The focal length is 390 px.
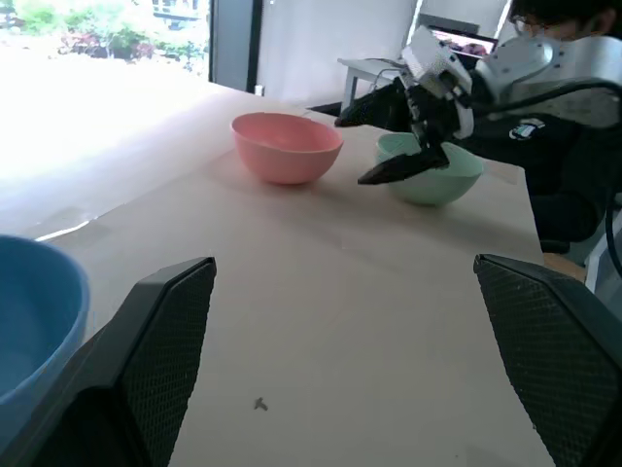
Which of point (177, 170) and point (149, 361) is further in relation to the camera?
point (177, 170)

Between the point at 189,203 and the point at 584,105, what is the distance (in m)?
0.38

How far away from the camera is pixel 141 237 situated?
1.030 ft

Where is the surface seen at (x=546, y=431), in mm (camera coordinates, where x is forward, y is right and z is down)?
(72, 45, 38)

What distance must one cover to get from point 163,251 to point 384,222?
21.5cm

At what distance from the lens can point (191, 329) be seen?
0.278 feet

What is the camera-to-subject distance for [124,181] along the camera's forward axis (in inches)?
15.46

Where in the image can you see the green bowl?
(434,191)

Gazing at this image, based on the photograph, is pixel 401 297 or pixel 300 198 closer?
pixel 401 297

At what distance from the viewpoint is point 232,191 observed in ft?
1.33

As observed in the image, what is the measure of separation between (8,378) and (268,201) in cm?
25.7

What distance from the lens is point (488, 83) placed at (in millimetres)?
358

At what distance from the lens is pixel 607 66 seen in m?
0.33

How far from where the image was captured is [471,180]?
1.397 ft

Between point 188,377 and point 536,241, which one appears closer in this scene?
point 188,377

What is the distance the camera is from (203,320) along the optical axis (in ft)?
0.31

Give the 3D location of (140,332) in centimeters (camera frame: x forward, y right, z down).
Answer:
(6.4, -2.9, 1.6)
